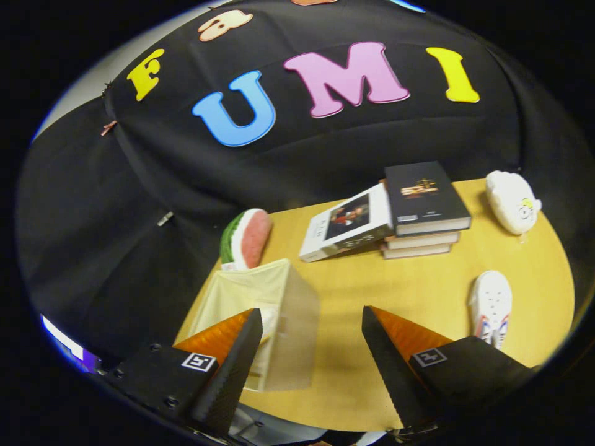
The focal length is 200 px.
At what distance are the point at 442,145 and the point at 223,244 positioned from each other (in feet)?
2.97

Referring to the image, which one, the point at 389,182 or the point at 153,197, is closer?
the point at 389,182

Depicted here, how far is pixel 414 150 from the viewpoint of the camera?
0.64 m

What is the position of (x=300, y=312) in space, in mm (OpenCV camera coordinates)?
(3, 187, 338)

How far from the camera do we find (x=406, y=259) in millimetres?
426

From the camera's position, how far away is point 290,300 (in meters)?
0.32

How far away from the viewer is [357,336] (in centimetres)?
33.6

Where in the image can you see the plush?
[511,201]

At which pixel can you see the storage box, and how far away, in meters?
[276, 310], 0.278 meters

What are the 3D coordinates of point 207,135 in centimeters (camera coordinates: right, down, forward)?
(-38.8, -42.7, 73.0)

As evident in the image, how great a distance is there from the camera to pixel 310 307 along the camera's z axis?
384 mm

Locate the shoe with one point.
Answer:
(491,306)

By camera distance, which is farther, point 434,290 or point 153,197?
point 153,197

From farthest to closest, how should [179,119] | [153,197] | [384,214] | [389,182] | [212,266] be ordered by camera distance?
[212,266] → [153,197] → [179,119] → [389,182] → [384,214]

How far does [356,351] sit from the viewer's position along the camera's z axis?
309 mm

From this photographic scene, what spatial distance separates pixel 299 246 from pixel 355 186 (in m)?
0.38

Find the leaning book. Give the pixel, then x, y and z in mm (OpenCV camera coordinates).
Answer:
[344,230], at (114, 21, 481)

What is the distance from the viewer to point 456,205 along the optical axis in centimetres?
33.3

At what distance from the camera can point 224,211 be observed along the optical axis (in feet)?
3.33

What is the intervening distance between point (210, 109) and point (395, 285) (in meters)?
0.92

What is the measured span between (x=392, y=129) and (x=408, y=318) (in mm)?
679
